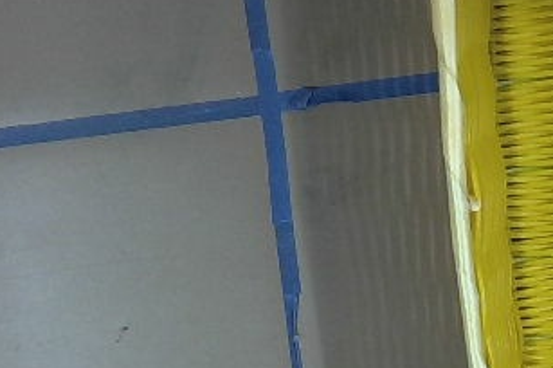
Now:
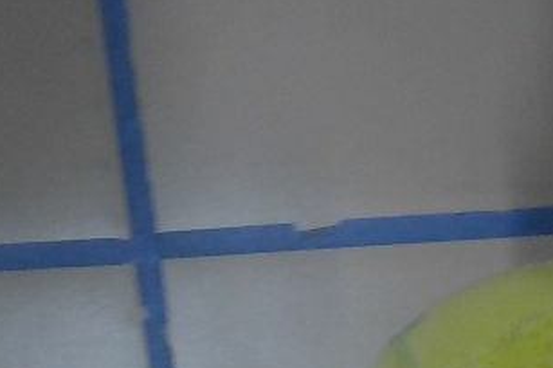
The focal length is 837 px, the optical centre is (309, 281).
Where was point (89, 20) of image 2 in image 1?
out of view
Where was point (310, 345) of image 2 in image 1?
out of view
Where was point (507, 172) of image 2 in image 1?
[34, 97]
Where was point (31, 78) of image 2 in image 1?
out of view
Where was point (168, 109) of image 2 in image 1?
out of view
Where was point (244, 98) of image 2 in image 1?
out of view
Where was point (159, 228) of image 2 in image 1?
out of view
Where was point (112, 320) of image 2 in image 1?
out of view
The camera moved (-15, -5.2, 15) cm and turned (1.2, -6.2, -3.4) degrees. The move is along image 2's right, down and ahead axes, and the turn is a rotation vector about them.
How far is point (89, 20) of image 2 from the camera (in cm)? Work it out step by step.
Match in image 1: out of view, so can't triangulate
Estimated depth ≈ 27.8 cm
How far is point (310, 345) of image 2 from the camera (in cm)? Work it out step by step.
Match in image 1: out of view, so can't triangulate
Estimated depth ≈ 29.6 cm
